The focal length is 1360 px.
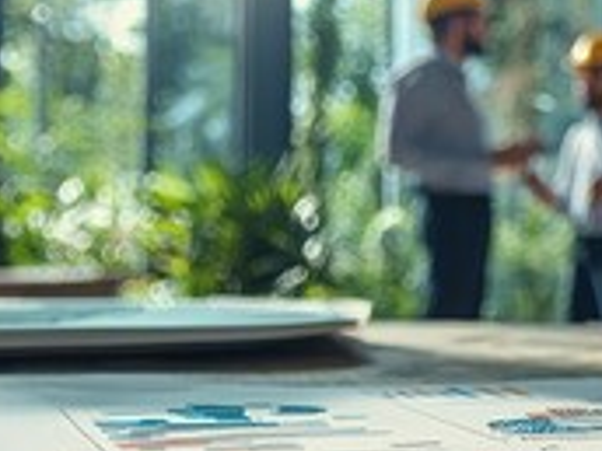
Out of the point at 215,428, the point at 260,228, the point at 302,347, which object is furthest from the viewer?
the point at 260,228

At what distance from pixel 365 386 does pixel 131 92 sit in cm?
506

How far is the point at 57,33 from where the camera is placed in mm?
6314

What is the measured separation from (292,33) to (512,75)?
4.62 ft

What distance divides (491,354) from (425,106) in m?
2.89

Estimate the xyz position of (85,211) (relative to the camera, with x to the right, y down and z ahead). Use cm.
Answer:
(-74, -5, 501)

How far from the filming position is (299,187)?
447cm

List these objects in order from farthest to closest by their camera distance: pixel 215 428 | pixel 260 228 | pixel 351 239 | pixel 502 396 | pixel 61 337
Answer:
pixel 351 239 → pixel 260 228 → pixel 61 337 → pixel 502 396 → pixel 215 428

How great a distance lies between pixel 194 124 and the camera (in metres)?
5.21

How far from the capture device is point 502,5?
18.8ft

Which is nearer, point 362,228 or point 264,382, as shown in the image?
point 264,382

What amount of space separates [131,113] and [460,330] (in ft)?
14.3

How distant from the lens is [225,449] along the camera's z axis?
1.25 ft

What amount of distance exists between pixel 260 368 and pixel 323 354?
0.11 meters

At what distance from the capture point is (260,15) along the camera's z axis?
473 cm

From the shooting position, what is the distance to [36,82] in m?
6.09

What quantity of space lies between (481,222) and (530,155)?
0.79ft

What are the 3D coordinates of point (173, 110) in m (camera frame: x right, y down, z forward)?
(-0.45, -0.42, 5.18)

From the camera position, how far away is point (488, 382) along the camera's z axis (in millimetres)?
592

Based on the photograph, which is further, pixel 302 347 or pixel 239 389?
pixel 302 347

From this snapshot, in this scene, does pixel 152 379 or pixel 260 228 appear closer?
pixel 152 379

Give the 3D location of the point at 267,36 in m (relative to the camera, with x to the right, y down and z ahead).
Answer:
(-0.10, -0.64, 4.73)

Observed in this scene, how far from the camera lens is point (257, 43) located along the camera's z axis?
15.5 feet
